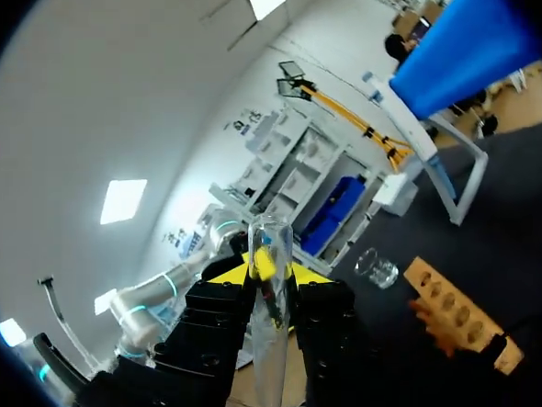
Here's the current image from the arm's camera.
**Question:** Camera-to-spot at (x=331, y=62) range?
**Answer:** Approx. 2.0 m

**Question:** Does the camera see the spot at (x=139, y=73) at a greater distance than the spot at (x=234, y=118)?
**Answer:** Nope

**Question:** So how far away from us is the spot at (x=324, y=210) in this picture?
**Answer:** Approx. 2.2 m

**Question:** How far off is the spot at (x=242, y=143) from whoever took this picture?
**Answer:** Approx. 2.4 m

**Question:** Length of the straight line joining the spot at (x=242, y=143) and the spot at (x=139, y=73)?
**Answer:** Approx. 1.6 m

